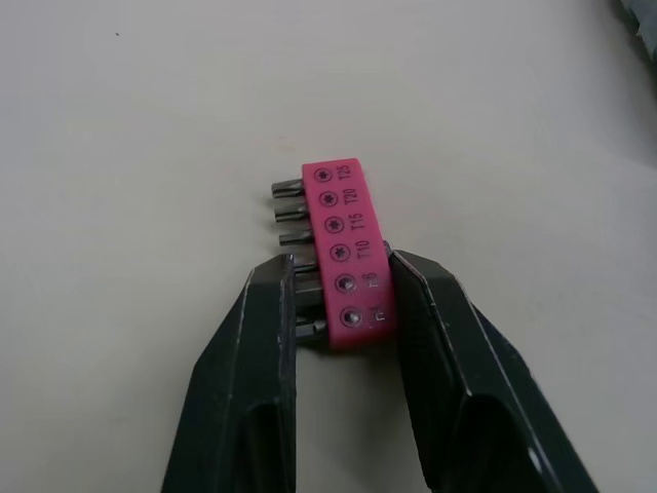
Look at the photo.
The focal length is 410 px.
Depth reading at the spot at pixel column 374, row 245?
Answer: 9.1 cm
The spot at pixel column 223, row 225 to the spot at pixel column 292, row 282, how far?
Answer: 3.3 cm
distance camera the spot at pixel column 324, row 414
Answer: 8.5 cm
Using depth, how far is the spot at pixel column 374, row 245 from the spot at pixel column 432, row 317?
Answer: 2.8 cm
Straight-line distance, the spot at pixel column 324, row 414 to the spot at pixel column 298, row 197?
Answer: 5.3 cm
